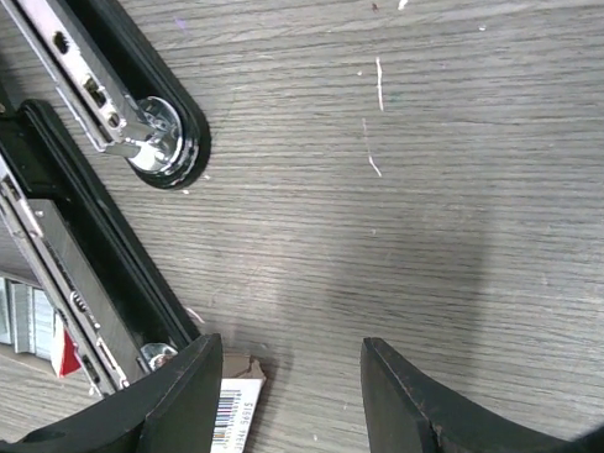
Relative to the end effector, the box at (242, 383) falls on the left.
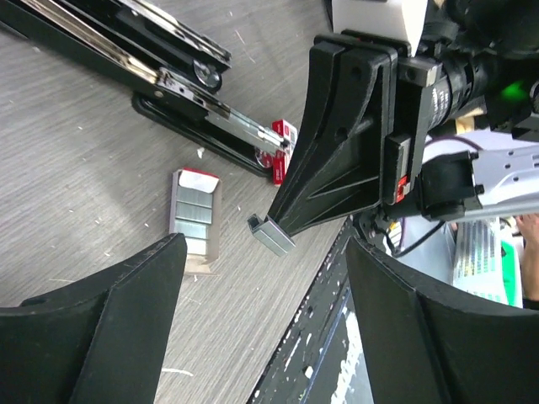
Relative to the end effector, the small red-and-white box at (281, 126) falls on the right.
